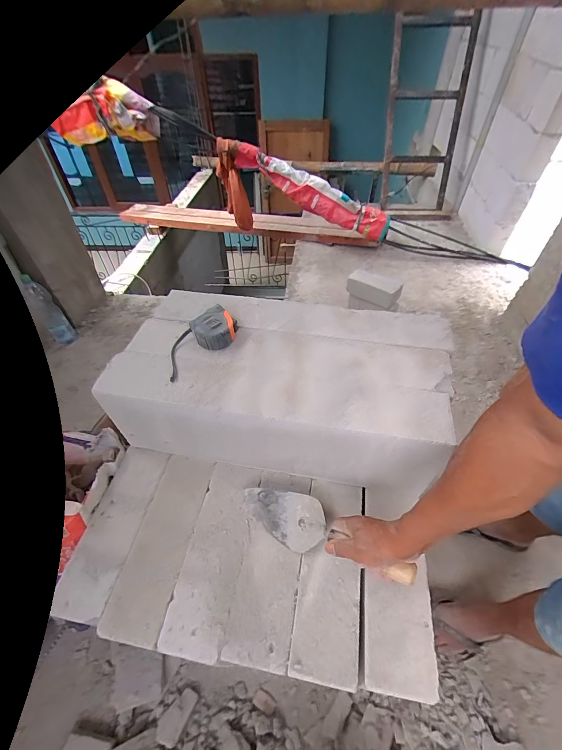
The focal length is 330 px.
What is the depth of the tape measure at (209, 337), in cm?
61.0
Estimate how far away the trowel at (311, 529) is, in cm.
55.9
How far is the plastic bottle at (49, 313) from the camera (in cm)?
141.5
